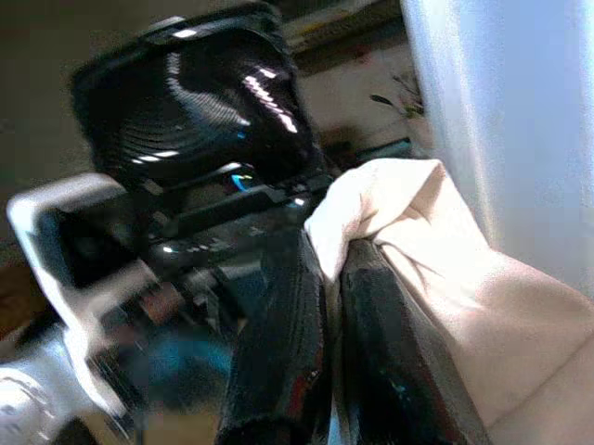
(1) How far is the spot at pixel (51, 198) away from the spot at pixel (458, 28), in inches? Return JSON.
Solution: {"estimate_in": 11.5}
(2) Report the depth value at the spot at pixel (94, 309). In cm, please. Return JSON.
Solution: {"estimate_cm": 17.0}
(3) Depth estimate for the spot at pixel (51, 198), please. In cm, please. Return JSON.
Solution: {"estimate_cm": 15.5}
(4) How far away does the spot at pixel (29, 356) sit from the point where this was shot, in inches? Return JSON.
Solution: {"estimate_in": 8.1}
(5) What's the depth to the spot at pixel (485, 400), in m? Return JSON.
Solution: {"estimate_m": 0.077}
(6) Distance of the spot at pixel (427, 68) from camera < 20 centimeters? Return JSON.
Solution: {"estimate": false}
